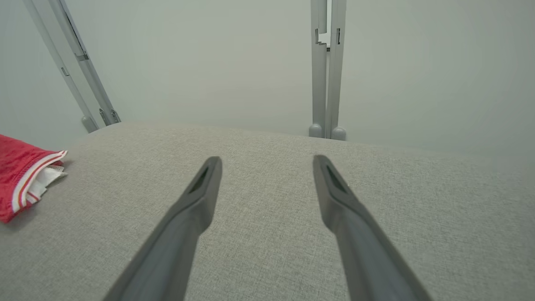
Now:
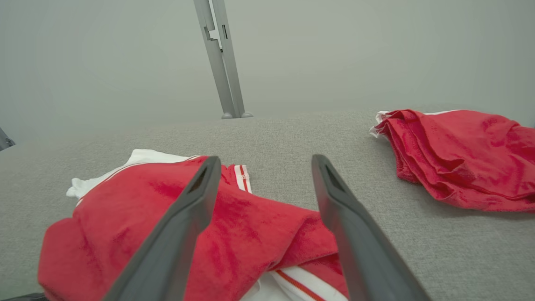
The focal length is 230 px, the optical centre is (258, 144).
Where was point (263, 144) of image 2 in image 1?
[390, 195]
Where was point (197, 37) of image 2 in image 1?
[305, 39]
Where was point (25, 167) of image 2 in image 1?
[126, 153]
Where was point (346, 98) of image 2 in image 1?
[477, 135]
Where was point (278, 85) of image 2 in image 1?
[387, 104]
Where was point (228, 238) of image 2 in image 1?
out of view
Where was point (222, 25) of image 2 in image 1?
[337, 29]
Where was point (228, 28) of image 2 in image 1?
[342, 33]
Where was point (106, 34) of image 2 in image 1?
[212, 27]
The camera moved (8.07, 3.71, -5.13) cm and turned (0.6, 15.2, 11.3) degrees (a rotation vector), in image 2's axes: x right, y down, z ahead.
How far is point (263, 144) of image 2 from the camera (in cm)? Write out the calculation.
Same point in image 1: (390, 195)
Lens distortion: small
Corrected for the turn = (390, 195) rotated by (-0.6, -15.2, -11.3) degrees = (325, 173)
Shift in x = 325 − 263 = 62 px
Pixels from centre = 325 − 258 = 67 px
Depth = (focal length × move right − pixels from centre × move ahead) ÷ shift = (230 × 8.07 − 67 × (-5.13)) ÷ 62 = (1856.1 − (-343.71)) ÷ 62 = 2199.81 ÷ 62 = 35.5 cm
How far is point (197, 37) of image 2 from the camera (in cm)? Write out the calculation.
Same point in image 1: (305, 39)
Lens distortion: small
Corrected for the turn = (305, 39) rotated by (-0.6, -15.2, -11.3) degrees = (223, 41)
Shift in x = 223 − 197 = 26 px
Pixels from centre = 223 − 258 = -35 px
Depth = (focal length × move right − pixels from centre × move ahead) ÷ shift = (230 × 8.07 − (-35) × (-5.13)) ÷ 26 = (1856.1 − 179.55) ÷ 26 = 1676.55 ÷ 26 = 64.5 cm
